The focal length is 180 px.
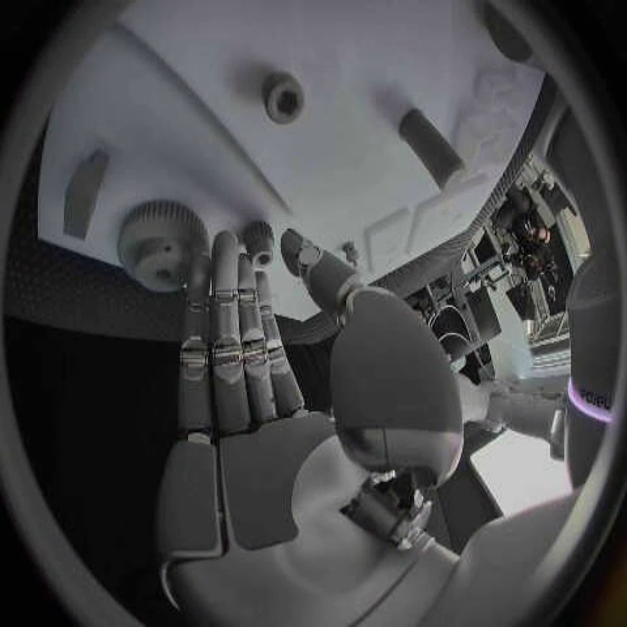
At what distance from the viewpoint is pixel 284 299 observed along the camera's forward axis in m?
0.246

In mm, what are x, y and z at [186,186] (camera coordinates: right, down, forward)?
(-66, -55, 71)

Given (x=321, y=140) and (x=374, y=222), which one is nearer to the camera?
(x=321, y=140)

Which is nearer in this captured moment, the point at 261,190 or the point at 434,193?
the point at 261,190

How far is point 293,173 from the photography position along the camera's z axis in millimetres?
83

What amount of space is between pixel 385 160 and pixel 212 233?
127 millimetres

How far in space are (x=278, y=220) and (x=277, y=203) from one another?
0.015m

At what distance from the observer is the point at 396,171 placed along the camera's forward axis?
109 millimetres

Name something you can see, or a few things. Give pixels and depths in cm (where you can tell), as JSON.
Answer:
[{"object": "toothed gear", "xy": [154, 242]}, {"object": "round knob", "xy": [282, 96]}, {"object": "short cylinder", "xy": [431, 148], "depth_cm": 5.4}]

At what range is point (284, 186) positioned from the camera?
0.087m

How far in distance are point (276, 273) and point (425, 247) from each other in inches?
10.27

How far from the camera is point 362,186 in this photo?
0.377ft

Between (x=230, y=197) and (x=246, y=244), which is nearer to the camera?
(x=230, y=197)

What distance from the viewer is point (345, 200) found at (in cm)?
12.3

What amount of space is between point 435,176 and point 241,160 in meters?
0.097

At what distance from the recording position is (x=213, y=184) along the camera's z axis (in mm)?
79

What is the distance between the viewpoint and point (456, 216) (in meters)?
0.192

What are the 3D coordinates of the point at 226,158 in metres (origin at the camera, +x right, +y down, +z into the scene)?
(-0.042, -0.063, 0.070)
